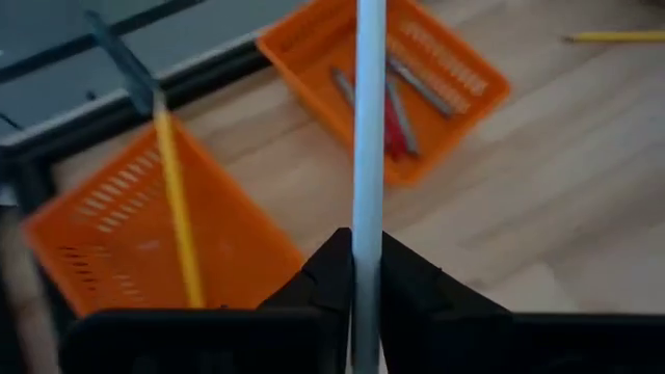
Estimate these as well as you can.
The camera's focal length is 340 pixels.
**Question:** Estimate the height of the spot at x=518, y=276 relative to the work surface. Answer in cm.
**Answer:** 0.0 centimetres.

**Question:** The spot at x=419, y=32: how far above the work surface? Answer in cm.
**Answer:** 4.2 centimetres.

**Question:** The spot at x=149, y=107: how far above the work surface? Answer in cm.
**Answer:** 2.5 centimetres.

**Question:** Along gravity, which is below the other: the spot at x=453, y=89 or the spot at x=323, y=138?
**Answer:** The spot at x=323, y=138.

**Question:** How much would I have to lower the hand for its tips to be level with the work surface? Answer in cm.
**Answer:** 14.9 centimetres.

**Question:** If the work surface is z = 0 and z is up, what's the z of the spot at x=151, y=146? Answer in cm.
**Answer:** 4.8 centimetres.

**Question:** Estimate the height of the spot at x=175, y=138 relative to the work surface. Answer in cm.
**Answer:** 5.2 centimetres.

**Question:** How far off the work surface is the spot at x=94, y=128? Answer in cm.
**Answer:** 1.8 centimetres.

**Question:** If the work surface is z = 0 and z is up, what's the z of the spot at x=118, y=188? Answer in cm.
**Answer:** 3.6 centimetres.

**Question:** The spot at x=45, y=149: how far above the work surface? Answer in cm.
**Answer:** 1.8 centimetres.

